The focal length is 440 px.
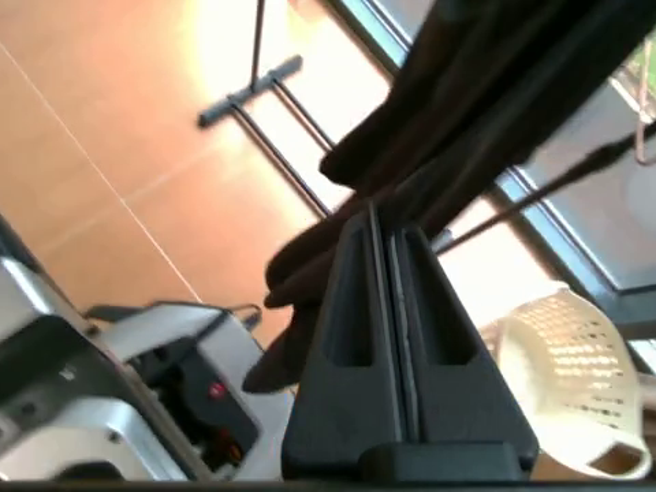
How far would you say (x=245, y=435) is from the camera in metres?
0.97

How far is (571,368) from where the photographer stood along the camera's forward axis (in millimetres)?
1320

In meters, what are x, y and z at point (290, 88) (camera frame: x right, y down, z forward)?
(-0.125, -0.537, 1.511)

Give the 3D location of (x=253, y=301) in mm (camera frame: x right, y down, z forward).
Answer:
(-217, 164, 1314)

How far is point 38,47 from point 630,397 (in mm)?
1999

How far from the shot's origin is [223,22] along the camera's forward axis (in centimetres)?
152.9

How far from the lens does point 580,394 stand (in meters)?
1.27

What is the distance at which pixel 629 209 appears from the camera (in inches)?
50.70

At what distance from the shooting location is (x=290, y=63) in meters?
1.51

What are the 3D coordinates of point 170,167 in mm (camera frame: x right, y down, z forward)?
(-481, -240, 1373)

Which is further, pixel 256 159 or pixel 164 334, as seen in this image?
pixel 256 159

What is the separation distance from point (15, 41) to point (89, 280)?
2.605 feet

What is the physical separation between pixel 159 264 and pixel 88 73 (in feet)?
2.15

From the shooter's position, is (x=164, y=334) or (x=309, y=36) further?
(x=309, y=36)

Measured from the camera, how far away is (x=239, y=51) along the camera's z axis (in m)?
1.51

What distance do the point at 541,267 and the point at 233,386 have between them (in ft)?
3.71

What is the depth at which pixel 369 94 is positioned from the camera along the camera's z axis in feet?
5.12

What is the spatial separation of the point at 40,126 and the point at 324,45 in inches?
37.32

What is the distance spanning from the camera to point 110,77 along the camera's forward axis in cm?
140.7

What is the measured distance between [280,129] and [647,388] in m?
1.40
